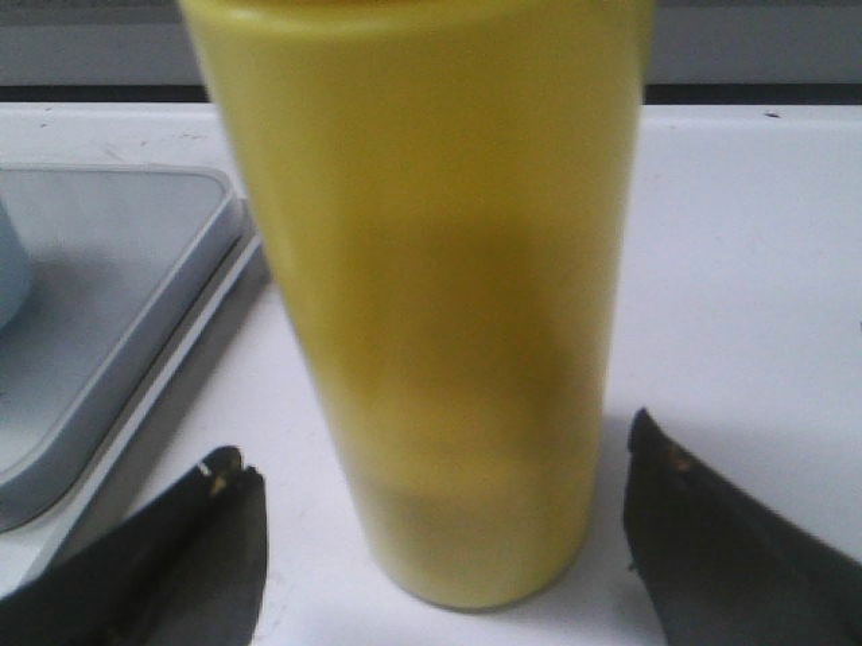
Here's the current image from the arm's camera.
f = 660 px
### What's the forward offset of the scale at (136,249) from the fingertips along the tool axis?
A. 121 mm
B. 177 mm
A.

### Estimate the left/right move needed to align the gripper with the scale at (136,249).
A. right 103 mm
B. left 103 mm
B.

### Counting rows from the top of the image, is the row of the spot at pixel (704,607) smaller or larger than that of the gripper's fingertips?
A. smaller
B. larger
B.

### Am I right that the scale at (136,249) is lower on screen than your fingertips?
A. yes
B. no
B.

